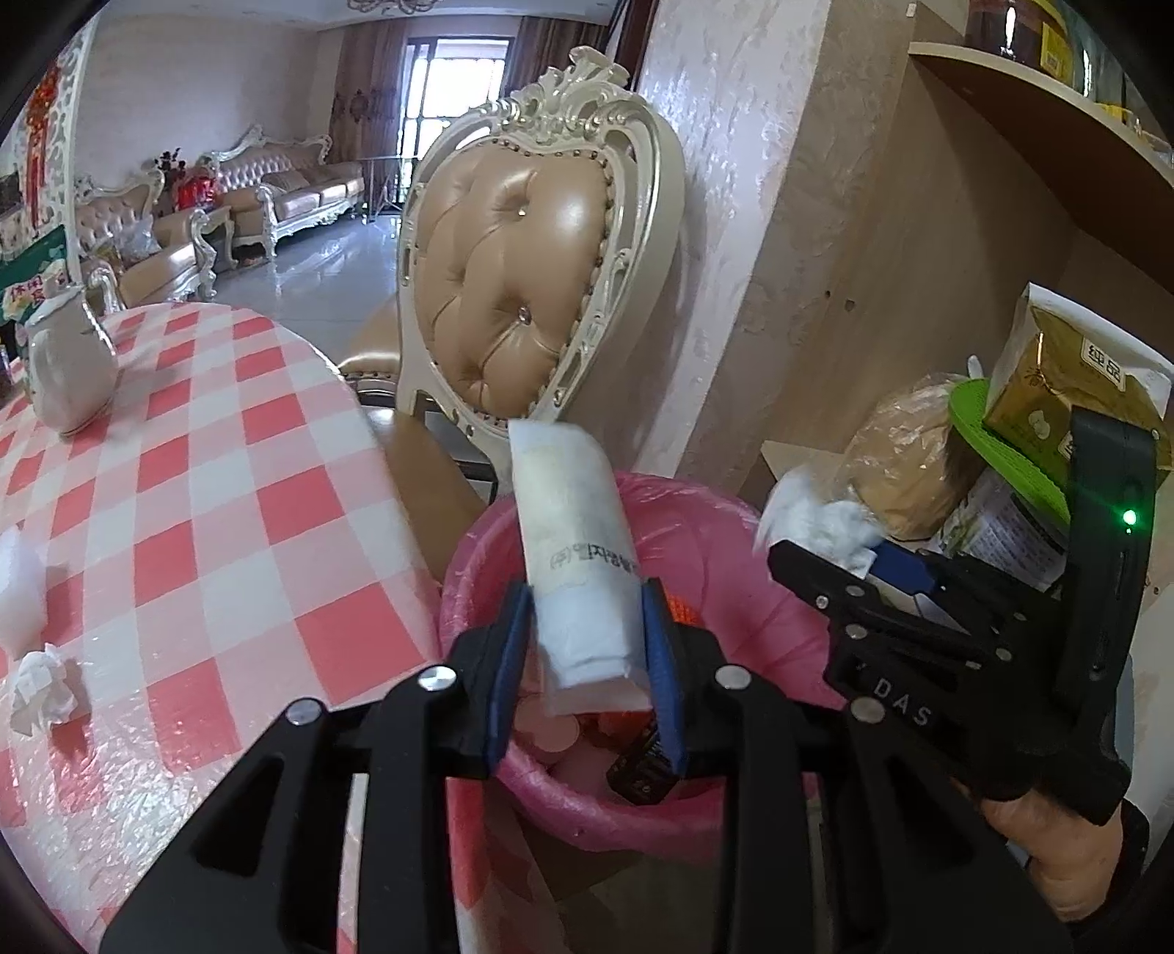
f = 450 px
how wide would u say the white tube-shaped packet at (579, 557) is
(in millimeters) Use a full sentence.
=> The white tube-shaped packet at (579, 557) is approximately 31 millimeters in width.
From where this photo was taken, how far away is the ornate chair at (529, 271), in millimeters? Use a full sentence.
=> Relative to the camera, the ornate chair at (529, 271) sits at a depth of 442 millimeters.
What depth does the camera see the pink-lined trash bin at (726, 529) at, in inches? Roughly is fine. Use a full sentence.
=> In camera coordinates, the pink-lined trash bin at (726, 529) has a depth of 13 inches.
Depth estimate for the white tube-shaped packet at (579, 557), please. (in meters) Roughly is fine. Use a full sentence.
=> The range from the camera to the white tube-shaped packet at (579, 557) is 0.12 meters.
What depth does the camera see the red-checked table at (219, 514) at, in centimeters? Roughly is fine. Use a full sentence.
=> The distance between the lens and the red-checked table at (219, 514) is 23 centimeters.
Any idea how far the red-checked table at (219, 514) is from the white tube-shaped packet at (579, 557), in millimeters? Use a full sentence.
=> Measured point to point, the red-checked table at (219, 514) and the white tube-shaped packet at (579, 557) are 274 millimeters apart.
